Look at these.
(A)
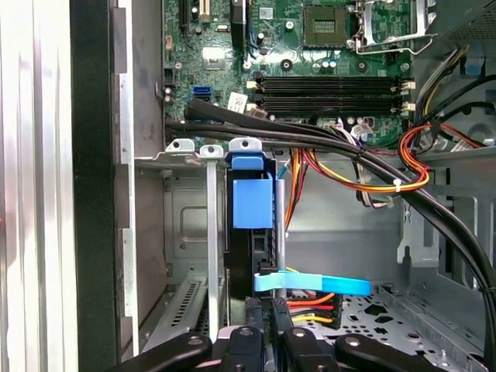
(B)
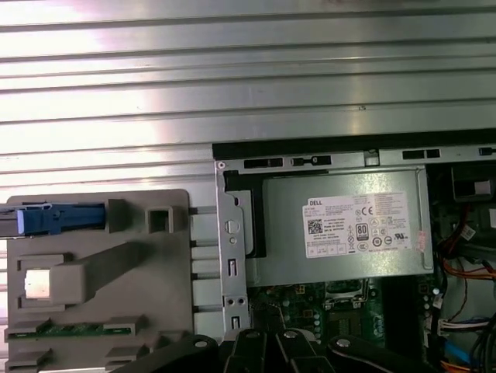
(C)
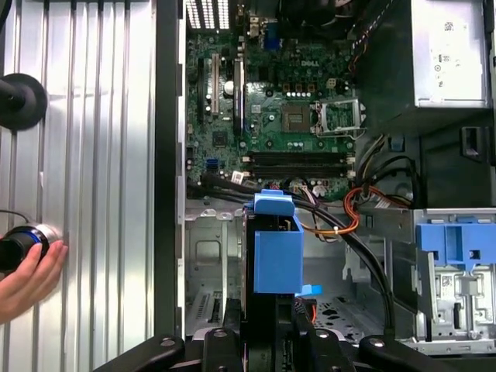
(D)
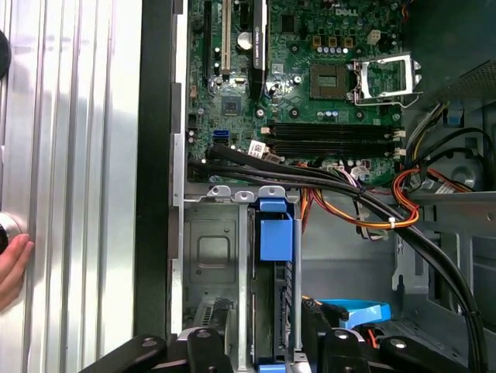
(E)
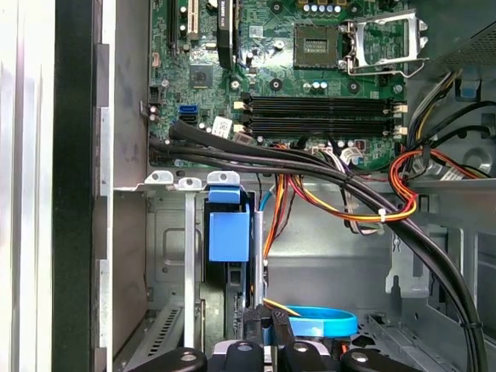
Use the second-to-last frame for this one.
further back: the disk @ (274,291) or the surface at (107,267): the surface at (107,267)
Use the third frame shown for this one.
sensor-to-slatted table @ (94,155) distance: 447 mm
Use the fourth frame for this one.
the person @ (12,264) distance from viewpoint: 318 mm
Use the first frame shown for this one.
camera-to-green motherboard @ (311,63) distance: 300 mm
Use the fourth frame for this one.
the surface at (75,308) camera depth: 343 mm
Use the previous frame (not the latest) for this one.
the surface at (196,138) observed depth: 335 mm
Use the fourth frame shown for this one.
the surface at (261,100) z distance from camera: 343 mm
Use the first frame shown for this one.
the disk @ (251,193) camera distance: 162 mm
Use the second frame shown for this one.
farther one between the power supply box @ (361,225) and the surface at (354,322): the surface at (354,322)
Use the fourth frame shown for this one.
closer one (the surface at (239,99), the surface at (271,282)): the surface at (271,282)
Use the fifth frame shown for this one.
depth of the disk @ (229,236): 179 mm
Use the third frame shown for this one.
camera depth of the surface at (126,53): 455 mm
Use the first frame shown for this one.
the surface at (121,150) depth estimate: 150 mm
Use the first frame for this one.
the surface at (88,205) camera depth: 144 mm
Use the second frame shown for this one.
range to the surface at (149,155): 375 mm
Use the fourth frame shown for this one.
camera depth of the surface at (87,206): 347 mm
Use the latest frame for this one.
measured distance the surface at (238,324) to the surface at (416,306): 200 mm
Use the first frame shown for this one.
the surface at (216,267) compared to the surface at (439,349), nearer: the surface at (216,267)
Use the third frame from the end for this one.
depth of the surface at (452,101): 312 mm
